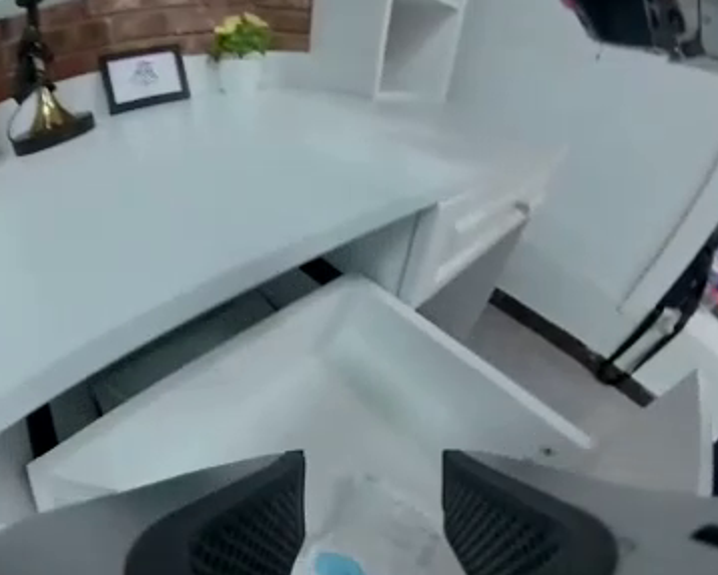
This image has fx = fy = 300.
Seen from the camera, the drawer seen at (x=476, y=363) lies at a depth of 0.265 meters.
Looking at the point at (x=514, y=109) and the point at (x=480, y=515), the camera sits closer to the point at (x=480, y=515).
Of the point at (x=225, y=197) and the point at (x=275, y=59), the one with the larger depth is the point at (x=275, y=59).
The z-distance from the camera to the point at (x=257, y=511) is 0.064 meters.
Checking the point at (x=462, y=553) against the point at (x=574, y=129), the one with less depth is the point at (x=462, y=553).
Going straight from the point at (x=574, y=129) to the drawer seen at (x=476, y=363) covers 0.981 meters.
